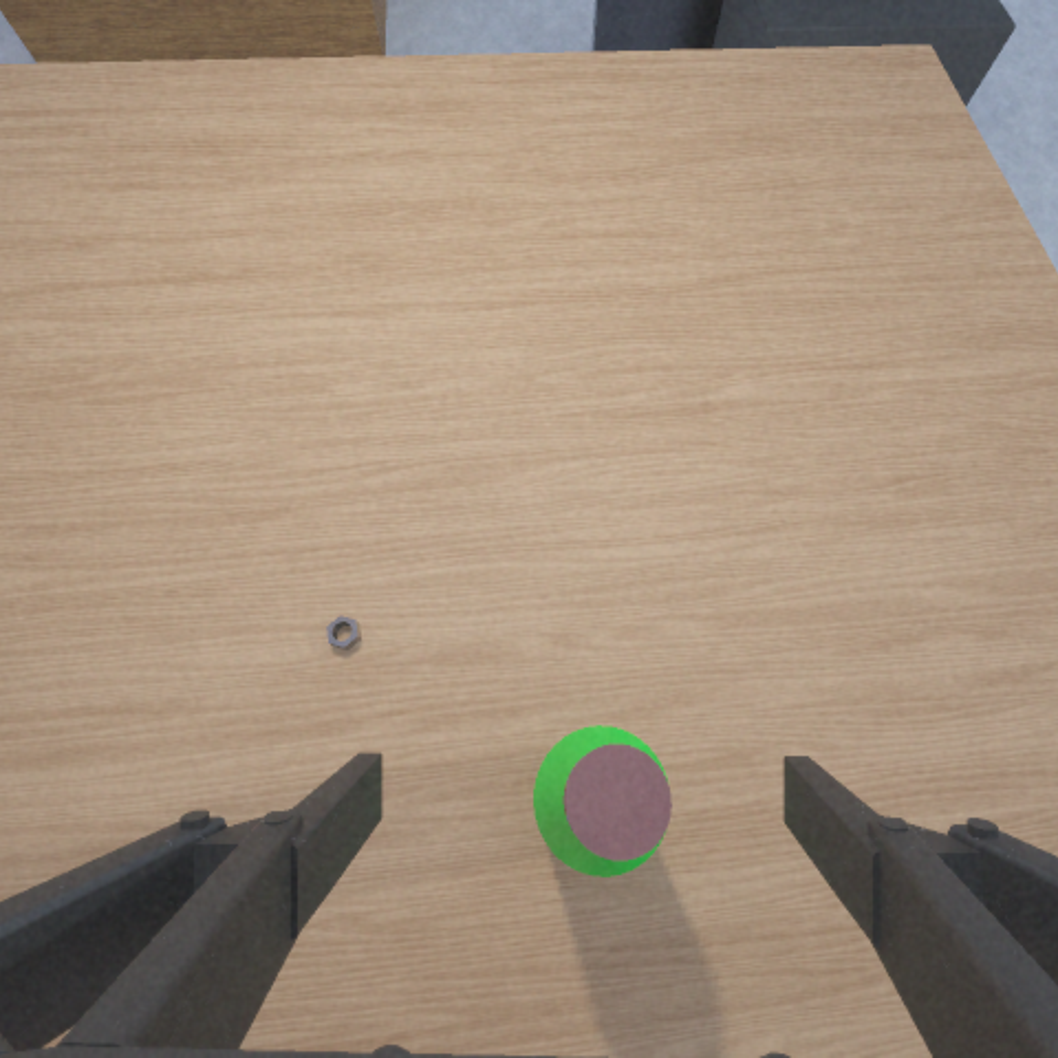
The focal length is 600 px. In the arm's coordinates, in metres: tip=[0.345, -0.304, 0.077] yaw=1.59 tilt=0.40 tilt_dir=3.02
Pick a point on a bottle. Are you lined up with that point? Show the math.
Bottle: pixel (602, 801)
Where the gripper would land: (575, 788)
Offset right in the image ≈ 0.008 m
Offset up in the image ≈ -0.003 m
Image right, in the arm's axes = (cos(yaw), sin(yaw)) = (cos(1.59), sin(1.59)) = (-0.019, 1.000)
Image up, in the arm's axes = (-sin(yaw), cos(yaw)) = (-1.000, -0.019)
Move = offset right * image right + offset up * image up = 0.008 * (-0.019, 1.000) + (-0.003) * (-1.000, -0.019) = (0.003, 0.008) m
New position = tip + move = (0.345, -0.304) + (0.003, 0.008) = (0.348, -0.296) m
Length of the move = sqrt(0.003^2 + 0.008^2) = 0.009 m
Lined up (within 0.02 m)? 0.009 < 0.02, so yes
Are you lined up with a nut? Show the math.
Nut: pixel (336, 627)
Where the gripper would land: (575, 788)
Offset right in the image ≈ -0.126 m
Offset up in the image ≈ 0.081 m
Image right, in the arm's axes = (cos(yaw), sin(yaw)) = (cos(1.59), sin(1.59)) = (-0.019, 1.000)
Image up, in the arm's axes = (-sin(yaw), cos(yaw)) = (-1.000, -0.019)
Move = offset right * image right + offset up * image up = -0.126 * (-0.019, 1.000) + 0.081 * (-1.000, -0.019) = (-0.079, -0.128) m
New position = tip + move = (0.345, -0.304) + (-0.079, -0.128) = (0.266, -0.432) m
Length of the move = sqrt((-0.079)^2 + (-0.128)^2) = 0.150 m
Lined up (within 0.02 m)? 0.150 >= 0.02, so no
